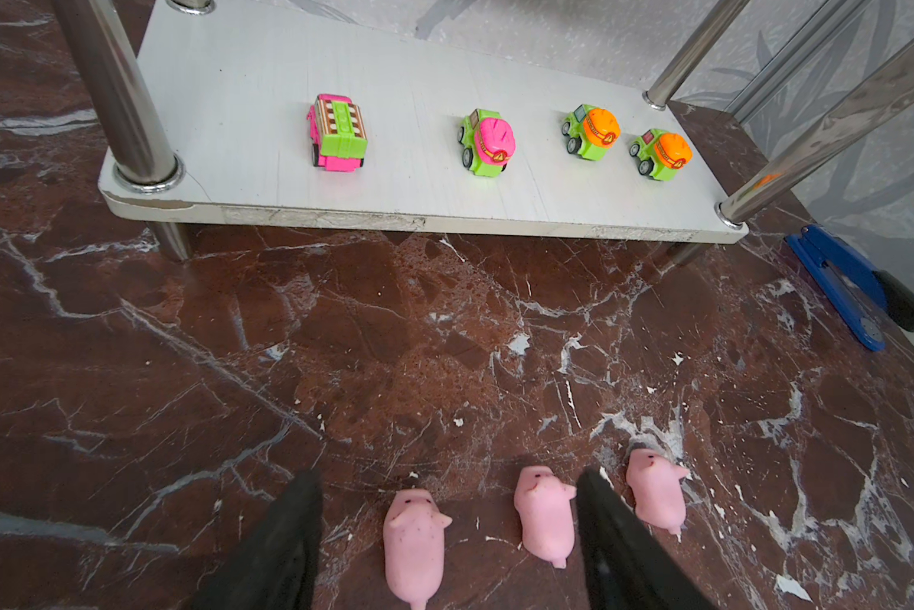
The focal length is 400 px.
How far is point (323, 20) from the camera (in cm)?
33.2
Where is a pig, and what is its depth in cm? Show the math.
Location: (415, 519)
Edges: (384, 544), (443, 555)
Size in pixels = √((443 - 384)² + (555 - 544)²) = 60 px
Real size ≈ 3.0 cm
Distance = focal length · real size / size in pixels = 400 · 3.0 / 60 = 20.0 cm
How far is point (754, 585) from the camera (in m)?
0.271
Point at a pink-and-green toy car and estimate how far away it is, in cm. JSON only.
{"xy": [336, 117], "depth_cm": 22.9}
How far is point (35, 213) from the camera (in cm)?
24.5
